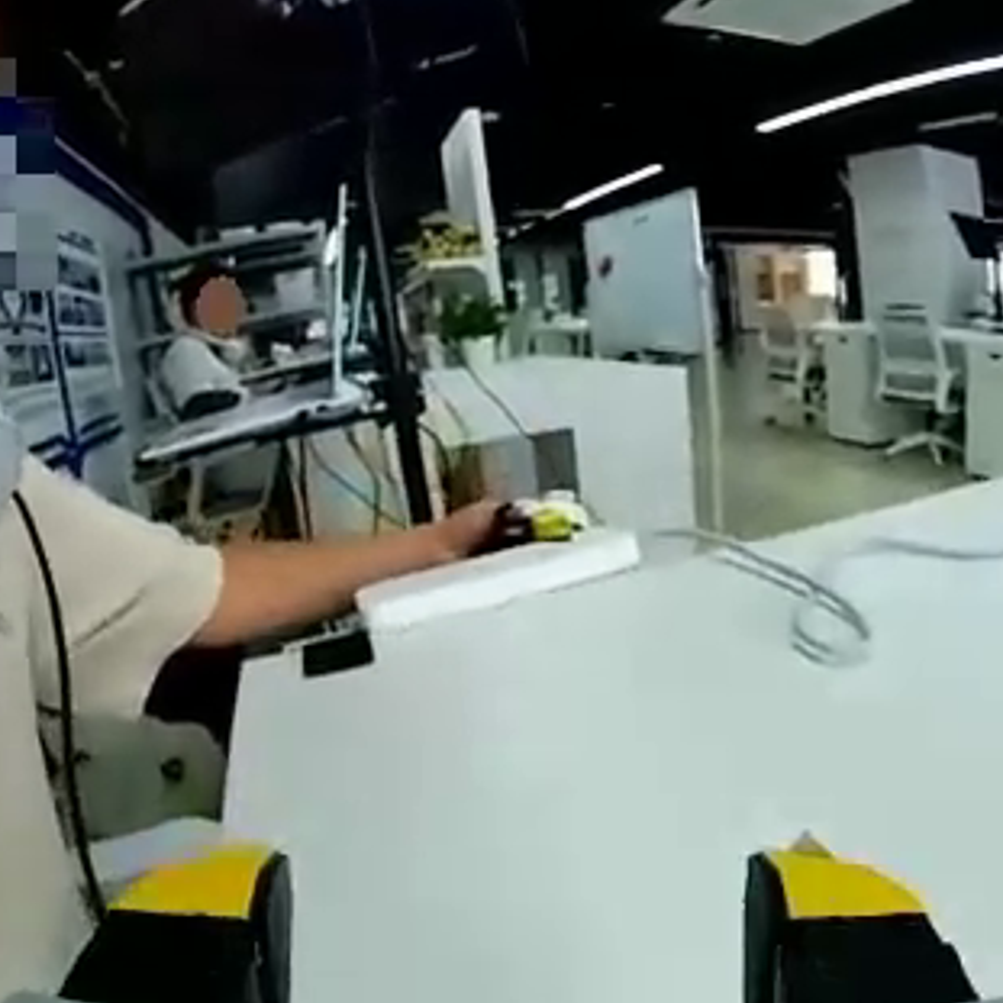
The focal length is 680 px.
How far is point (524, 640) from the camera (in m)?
0.44
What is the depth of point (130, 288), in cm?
400.2
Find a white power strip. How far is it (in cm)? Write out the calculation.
Position in the image: (543, 566)
Edges: (362, 611), (638, 545)
Span in pixels = sqrt((638 - 362)^2 + (611 - 545)^2) = 284 px
Real span ≈ 23.1 cm
Depth = focal length * real span / span in pixels = 680 * 23.1 / 284 = 55.3 cm
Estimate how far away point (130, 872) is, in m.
0.36
